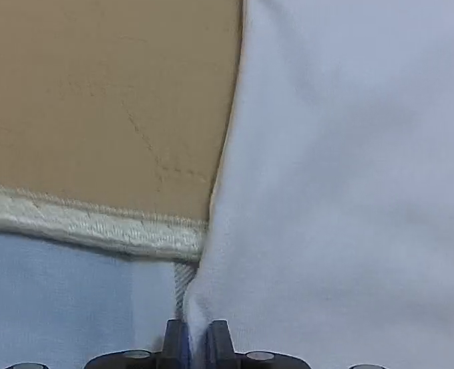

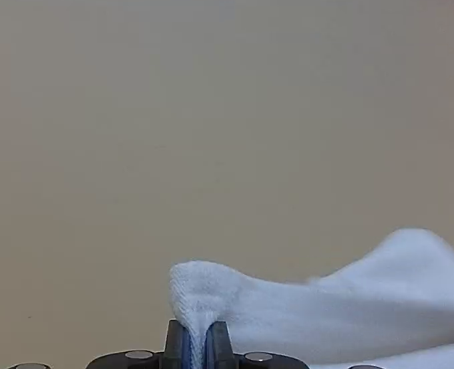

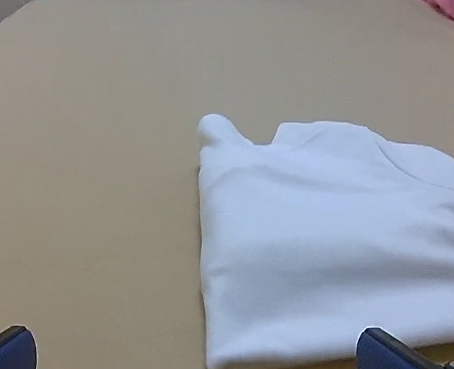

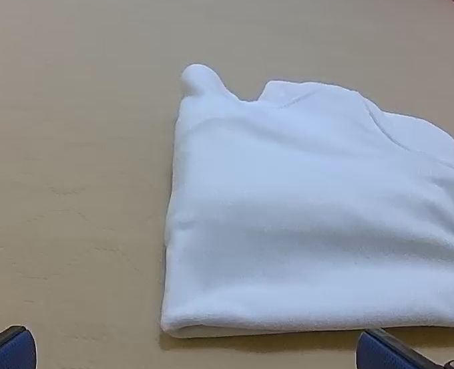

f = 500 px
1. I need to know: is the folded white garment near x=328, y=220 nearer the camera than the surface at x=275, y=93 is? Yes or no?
Yes
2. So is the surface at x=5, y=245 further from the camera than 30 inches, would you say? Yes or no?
No
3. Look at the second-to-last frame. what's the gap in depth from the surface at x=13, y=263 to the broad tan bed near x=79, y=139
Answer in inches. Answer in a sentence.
Seen from the camera, the broad tan bed near x=79, y=139 lies further off than the surface at x=13, y=263 by about 7.4 inches.
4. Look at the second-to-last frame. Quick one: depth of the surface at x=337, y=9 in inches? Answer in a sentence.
The surface at x=337, y=9 sits 45.4 inches from the camera.
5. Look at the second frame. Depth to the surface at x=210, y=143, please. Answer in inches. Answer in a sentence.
The camera sees the surface at x=210, y=143 at a depth of 15.4 inches.
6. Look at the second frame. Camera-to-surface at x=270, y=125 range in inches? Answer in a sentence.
The surface at x=270, y=125 appears at a camera distance of 16.4 inches.
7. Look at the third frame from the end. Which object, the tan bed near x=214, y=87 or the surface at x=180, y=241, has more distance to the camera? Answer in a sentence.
Of the tan bed near x=214, y=87 and the surface at x=180, y=241, the camera is farther from the tan bed near x=214, y=87.
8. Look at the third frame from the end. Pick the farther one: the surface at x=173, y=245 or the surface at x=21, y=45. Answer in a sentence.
Comparing the surface at x=21, y=45 and the surface at x=173, y=245, the more distant object is the surface at x=21, y=45.
